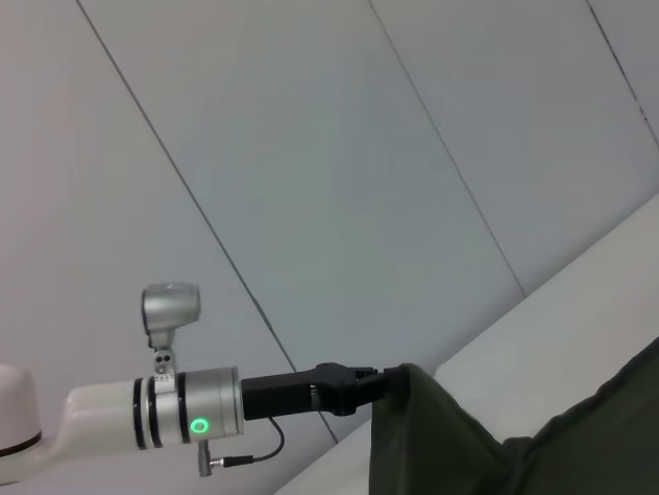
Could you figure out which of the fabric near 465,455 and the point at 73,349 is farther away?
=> point at 73,349
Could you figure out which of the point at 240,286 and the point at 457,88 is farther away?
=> point at 457,88
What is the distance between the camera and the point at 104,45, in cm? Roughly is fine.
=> 82
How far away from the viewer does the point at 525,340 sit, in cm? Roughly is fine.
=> 84
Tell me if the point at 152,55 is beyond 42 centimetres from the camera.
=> yes
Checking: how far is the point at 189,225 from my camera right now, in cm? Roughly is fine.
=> 85
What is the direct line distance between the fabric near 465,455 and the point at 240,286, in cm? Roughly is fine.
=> 41
